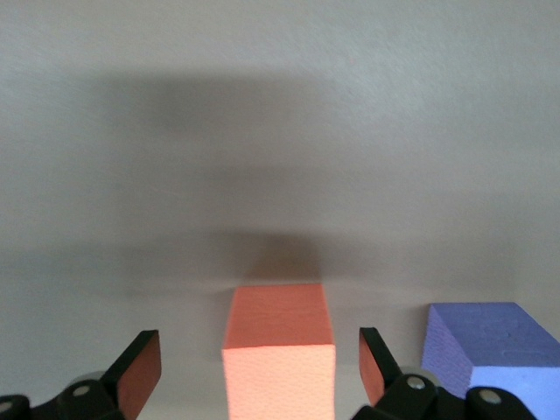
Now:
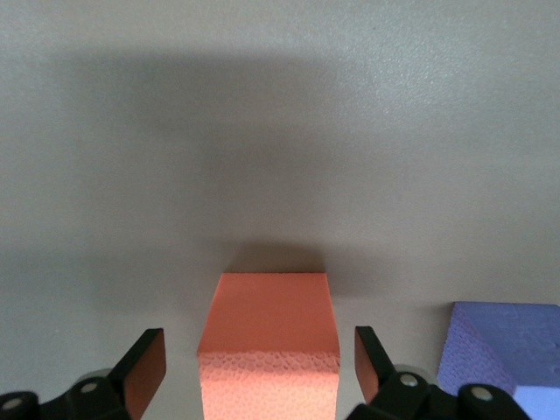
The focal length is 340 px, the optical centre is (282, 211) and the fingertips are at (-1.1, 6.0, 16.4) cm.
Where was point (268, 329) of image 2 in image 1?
[277, 329]
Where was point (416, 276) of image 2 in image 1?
[397, 283]
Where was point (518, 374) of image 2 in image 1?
[475, 357]
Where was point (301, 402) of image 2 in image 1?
[305, 387]
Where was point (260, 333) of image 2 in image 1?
[271, 333]
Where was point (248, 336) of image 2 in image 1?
[261, 335]
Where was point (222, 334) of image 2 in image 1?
[241, 333]
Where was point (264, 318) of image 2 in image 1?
[274, 320]
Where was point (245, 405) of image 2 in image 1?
[261, 392]
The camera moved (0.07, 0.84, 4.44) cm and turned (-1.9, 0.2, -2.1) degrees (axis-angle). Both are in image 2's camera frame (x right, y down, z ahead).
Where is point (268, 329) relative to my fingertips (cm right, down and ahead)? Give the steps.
Match in image 1: (277, 329)
Lens distortion: small, but the point shifts too little to triangulate reliably
Depth by eye ≈ 15.1 cm
Right of the camera = (x - centre x) · depth / focal length = (268 - 282) · 15.1 / 340 = -0.6 cm
Down from the camera = (y - centre y) · depth / focal length = (329 - 211) · 15.1 / 340 = 5.2 cm
Offset = (right, down, depth) - fingertips = (-0.6, 5.2, 15.1) - (-1.1, 6.0, 16.4) = (0.5, -0.8, -1.3) cm
Would closing now pinch that exact spot? yes
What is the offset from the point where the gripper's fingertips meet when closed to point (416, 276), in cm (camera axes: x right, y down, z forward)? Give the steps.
Match in image 1: (397, 283)
Lens distortion: small
Corrected for the turn = (397, 283) rotated by (1.9, -0.2, 2.1) degrees = (392, 275)
Disparity in x = 392 - 416 = -24 px
Pixels from centre = 392 - 282 = 110 px
Depth = (focal length · move right - pixels from centre · move ahead) / disparity = (340 · 0.07 - 110 · 4.44) / (-24) = (23.8 - 488.4) / (-24) = -464.6 / (-24) = 19.4 cm
Right of the camera = (x - centre x) · depth / focal length = (416 - 282) · 19.4 / 340 = 7.6 cm
Down from the camera = (y - centre y) · depth / focal length = (276 - 211) · 19.4 / 340 = 3.7 cm
Offset = (right, down, depth) - fingertips = (7.6, 3.7, 19.4) - (-1.1, 6.0, 16.4) = (8.7, -2.3, 3.0) cm
Would closing now pinch that exact spot? no
